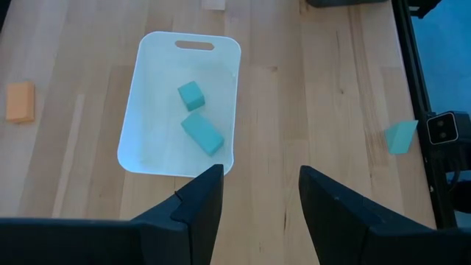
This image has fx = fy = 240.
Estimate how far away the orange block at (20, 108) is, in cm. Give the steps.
Real size ≈ 6.8 cm
Endpoints: (20, 82), (20, 123)
Size in the image = 123 − 82 = 41 px
Depth = focal length × real size / size in the image = 240 × 6.8 / 41 = 39.8 cm
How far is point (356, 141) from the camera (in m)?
0.400
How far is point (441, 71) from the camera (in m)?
0.482
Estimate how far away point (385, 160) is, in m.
0.393
